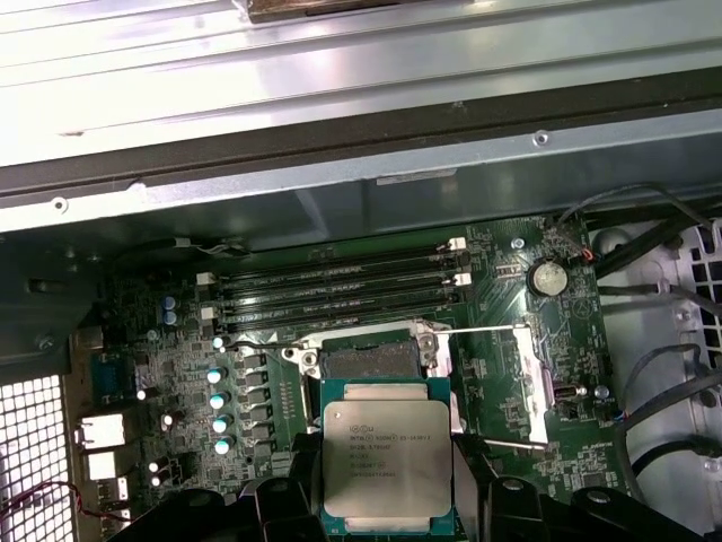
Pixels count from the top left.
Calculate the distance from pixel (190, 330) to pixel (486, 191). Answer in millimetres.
Approximately 190 millimetres.
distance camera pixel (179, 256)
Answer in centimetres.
Approximately 26.0 centimetres.
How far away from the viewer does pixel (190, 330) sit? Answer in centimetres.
Approximately 27.2 centimetres.
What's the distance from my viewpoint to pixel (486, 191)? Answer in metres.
Approximately 0.203 metres.
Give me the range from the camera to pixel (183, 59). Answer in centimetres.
Approximately 31.0 centimetres.
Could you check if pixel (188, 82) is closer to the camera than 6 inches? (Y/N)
N.
